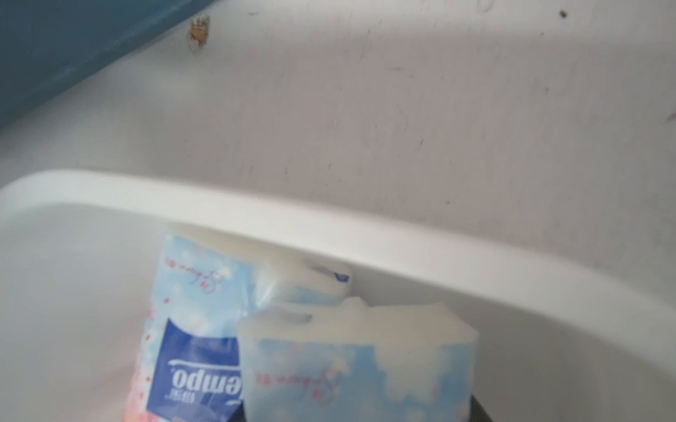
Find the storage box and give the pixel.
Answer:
[294,210]

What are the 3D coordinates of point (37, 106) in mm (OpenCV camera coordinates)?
(-132, -43, 147)

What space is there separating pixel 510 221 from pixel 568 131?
26 mm

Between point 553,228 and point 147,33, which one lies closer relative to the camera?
point 553,228

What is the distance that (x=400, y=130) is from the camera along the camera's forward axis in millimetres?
106

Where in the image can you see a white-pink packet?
[361, 391]

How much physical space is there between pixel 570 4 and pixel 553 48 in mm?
10

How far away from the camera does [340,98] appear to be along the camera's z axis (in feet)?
0.357

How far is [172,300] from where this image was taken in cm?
9.1

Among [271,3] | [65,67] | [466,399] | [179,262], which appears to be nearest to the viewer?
[466,399]

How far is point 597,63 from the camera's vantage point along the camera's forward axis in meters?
0.090

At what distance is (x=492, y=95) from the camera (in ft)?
0.319

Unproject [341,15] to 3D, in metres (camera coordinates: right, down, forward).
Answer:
(0.001, -0.055, 0.105)

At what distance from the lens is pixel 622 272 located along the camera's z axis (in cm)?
9.5

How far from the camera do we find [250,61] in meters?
0.115

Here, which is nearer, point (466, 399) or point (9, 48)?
point (466, 399)

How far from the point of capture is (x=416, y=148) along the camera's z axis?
0.344 ft

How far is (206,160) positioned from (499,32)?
100mm
